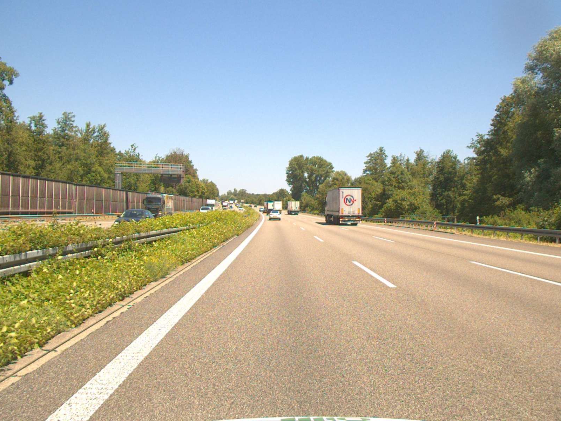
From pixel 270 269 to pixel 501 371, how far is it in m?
9.63

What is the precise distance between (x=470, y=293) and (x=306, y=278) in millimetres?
3784

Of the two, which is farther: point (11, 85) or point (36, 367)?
point (11, 85)

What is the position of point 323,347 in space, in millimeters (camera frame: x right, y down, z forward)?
(483, 1474, 6380)

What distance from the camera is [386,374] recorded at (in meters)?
5.32

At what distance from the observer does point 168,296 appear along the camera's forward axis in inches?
399

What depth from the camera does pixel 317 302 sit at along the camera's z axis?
9634 mm

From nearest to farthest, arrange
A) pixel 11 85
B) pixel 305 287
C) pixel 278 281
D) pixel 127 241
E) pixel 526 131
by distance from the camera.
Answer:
pixel 305 287 → pixel 278 281 → pixel 127 241 → pixel 11 85 → pixel 526 131

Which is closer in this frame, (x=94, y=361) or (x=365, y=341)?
(x=94, y=361)

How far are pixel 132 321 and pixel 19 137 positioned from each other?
5878 cm

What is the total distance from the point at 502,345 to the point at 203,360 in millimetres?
3426

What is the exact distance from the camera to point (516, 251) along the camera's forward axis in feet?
71.8

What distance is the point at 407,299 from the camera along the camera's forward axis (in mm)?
9979

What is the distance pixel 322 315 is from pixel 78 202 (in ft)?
222

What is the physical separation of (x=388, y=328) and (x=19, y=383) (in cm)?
436

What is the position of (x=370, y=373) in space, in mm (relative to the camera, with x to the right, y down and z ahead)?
(853, 1479, 5369)

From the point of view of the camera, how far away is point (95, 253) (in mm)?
12571

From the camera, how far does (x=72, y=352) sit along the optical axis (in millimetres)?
6207

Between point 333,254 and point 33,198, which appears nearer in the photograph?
point 333,254

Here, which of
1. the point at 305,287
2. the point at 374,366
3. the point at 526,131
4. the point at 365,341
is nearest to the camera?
the point at 374,366

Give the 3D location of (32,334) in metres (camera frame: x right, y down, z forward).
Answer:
(-2.72, 1.29, 6.29)

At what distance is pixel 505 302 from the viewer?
9530 mm

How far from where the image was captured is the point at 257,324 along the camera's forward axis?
7681mm
